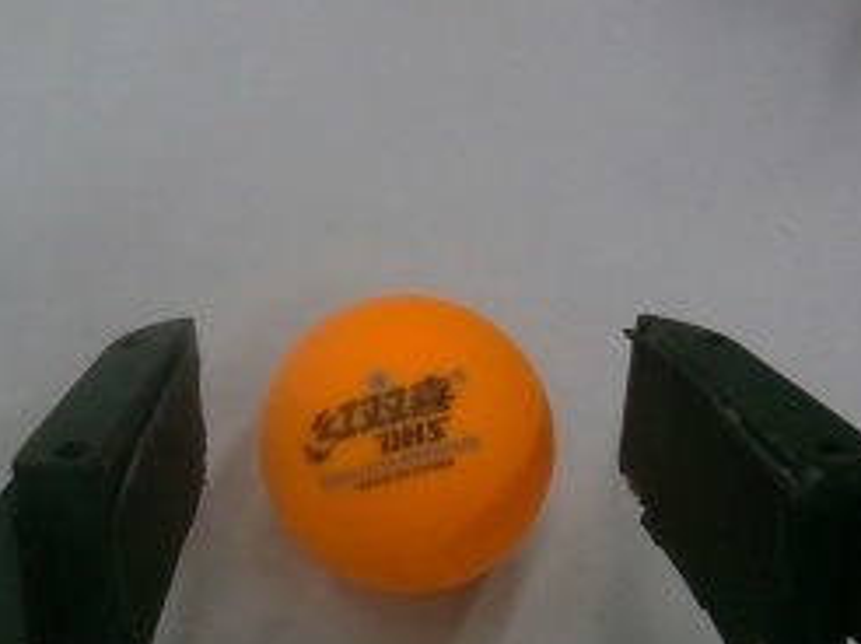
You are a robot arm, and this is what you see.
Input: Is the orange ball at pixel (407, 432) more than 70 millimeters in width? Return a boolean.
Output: False
